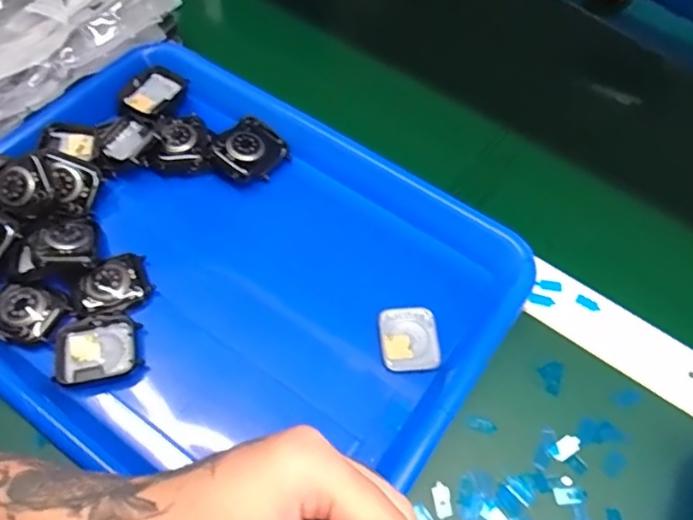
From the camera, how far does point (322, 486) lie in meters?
0.201

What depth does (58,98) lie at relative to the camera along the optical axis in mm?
401

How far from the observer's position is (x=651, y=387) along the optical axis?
1.138 feet

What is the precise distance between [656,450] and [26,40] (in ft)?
1.478

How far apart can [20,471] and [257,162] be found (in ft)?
0.766

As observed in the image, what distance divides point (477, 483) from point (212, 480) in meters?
0.163

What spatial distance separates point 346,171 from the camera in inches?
15.43

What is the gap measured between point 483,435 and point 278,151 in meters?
0.228

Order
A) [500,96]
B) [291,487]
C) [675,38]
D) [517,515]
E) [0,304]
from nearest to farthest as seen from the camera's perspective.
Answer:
1. [291,487]
2. [517,515]
3. [0,304]
4. [675,38]
5. [500,96]

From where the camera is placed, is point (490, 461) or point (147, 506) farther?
point (490, 461)

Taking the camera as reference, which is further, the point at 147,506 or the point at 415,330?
the point at 415,330

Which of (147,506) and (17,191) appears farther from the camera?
(17,191)

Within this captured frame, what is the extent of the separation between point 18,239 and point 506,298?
29.3cm

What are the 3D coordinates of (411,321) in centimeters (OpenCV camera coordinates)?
(3.9, 3.7, 35.1)

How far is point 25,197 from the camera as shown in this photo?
14.02 inches

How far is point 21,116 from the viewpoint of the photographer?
386 millimetres

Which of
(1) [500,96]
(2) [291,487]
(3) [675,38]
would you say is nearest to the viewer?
(2) [291,487]

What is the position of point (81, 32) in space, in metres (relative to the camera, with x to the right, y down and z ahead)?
(-0.179, -0.154, 0.393)

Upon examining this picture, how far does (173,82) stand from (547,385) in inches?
12.93

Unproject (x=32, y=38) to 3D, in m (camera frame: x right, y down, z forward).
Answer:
(-0.199, -0.140, 0.369)

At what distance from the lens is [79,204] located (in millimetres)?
372

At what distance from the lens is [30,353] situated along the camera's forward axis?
331mm

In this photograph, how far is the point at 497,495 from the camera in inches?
12.18
